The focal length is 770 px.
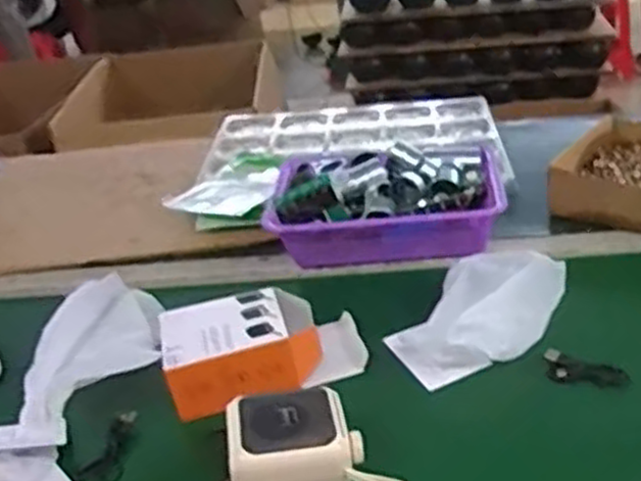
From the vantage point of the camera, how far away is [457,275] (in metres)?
0.80

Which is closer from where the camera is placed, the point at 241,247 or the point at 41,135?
the point at 241,247

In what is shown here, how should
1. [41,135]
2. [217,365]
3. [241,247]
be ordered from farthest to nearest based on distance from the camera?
[41,135], [241,247], [217,365]

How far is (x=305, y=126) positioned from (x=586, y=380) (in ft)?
2.61

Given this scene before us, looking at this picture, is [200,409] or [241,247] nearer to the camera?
[200,409]

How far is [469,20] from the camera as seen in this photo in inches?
97.95

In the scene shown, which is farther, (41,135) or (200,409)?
(41,135)

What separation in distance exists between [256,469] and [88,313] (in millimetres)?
309

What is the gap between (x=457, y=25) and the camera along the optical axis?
2.51m

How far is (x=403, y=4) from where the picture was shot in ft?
8.34

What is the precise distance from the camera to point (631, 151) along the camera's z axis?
3.312 feet

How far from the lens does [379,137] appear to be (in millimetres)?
1274

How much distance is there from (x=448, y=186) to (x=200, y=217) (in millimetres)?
333

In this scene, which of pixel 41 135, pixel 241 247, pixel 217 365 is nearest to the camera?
pixel 217 365

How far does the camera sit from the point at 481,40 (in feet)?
8.20

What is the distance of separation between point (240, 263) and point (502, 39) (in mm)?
1790

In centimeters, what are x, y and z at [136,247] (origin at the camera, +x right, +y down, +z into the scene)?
(-22.5, 1.3, 104.4)

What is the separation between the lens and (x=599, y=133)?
994mm

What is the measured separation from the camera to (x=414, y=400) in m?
0.71

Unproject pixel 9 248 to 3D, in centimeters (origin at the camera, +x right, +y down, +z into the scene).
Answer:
(-41.4, 1.7, 116.1)

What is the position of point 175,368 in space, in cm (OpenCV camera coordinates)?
(-12.3, 11.4, 70.8)

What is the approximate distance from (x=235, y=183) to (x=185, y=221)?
3.78 inches

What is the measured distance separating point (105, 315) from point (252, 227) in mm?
244
